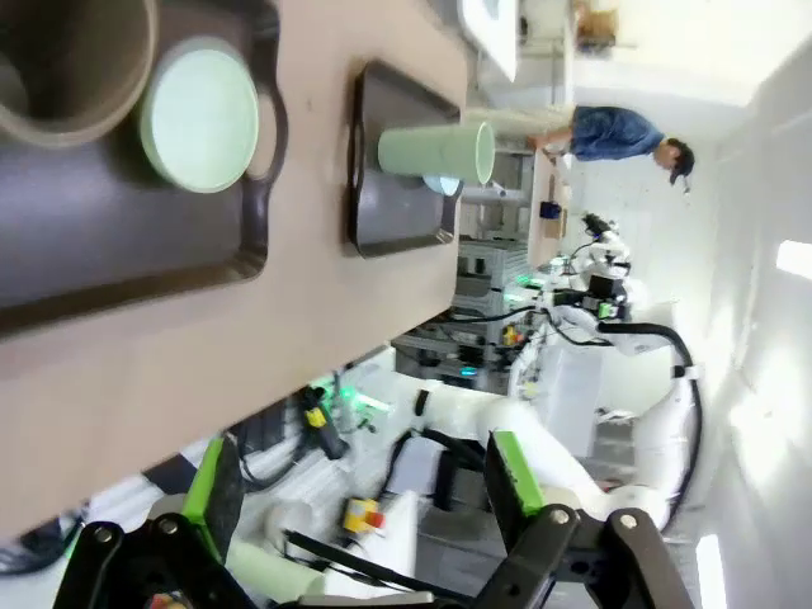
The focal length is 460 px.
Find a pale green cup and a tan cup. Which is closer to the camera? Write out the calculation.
Pale green cup: pixel (438, 151), depth ≈ 60.9 cm
Tan cup: pixel (70, 65), depth ≈ 18.7 cm
Comparison: 18.7 < 60.9
Closer: tan cup
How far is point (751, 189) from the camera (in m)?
2.971
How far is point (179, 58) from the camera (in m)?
0.279
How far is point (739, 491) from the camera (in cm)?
259.8
